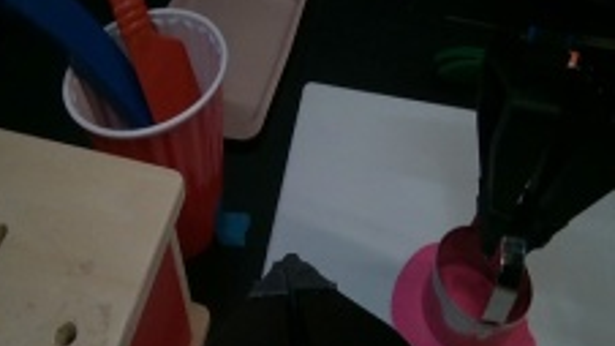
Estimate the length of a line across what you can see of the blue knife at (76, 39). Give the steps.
True size ≈ 2.6 cm
Endpoints: (65, 51), (95, 20)
Size in the image = √((95 − 65)² + (51 − 20)²) = 43 px
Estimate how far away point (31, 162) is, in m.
0.216
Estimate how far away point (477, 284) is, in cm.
24.8
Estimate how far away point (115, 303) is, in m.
0.175
